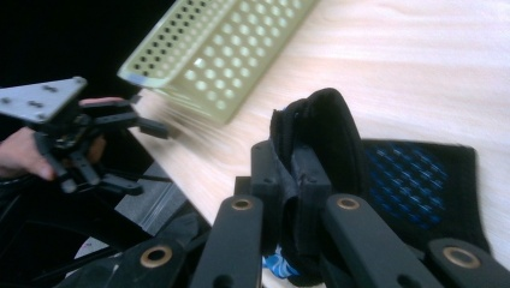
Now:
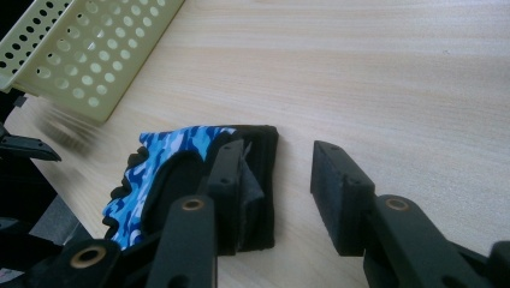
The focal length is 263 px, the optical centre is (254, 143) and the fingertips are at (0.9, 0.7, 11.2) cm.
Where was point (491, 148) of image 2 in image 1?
out of view
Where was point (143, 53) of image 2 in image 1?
[266, 61]
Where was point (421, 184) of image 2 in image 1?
out of view
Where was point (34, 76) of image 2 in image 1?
[183, 77]
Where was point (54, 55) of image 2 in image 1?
[200, 60]
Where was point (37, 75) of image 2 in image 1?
[185, 76]
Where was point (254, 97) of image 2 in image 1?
[416, 115]
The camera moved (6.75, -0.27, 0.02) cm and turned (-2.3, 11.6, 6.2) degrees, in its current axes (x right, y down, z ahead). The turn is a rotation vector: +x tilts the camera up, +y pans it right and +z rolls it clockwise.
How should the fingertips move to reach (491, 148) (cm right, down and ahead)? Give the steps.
In image 1: out of view, so can't triangulate
Estimated depth ≈ 10.8 cm
Right of the camera ≈ 9.9 cm
Down from the camera ≈ 0.2 cm
From the fingertips = (right, down, depth) − fingertips = (9.9, 0.2, 10.8) − (0.9, 0.7, 11.2) = (9.0, -0.5, -0.4) cm
Between the fingers? no
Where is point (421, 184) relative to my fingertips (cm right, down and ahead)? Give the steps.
In image 1: out of view, so can't triangulate
Estimated depth ≈ 11.4 cm
Right of the camera = (x − centre x) × depth ÷ focal length = (421 − 254) × 11.4 ÷ 263 = 7.2 cm
Down from the camera = (y − centre y) × depth ÷ focal length = (184 − 143) × 11.4 ÷ 263 = 1.8 cm
From the fingertips = (right, down, depth) − fingertips = (7.2, 1.8, 11.4) − (0.9, 0.7, 11.2) = (6.3, 1.1, 0.2) cm
Between the fingers? no
